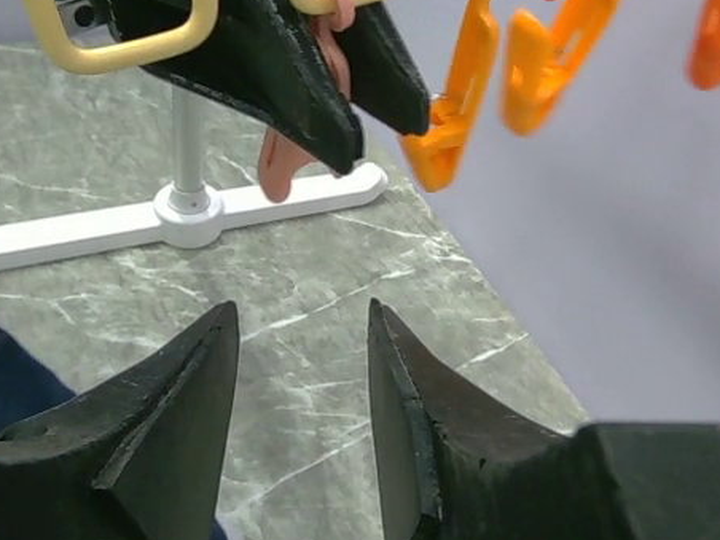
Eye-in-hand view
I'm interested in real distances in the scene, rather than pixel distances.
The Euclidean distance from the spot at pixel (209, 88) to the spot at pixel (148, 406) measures 9.9 cm.
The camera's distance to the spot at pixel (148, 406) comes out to 8.5 cm.
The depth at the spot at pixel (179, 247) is 51.2 cm.
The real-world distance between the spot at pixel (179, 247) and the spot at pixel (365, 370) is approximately 18.5 cm.
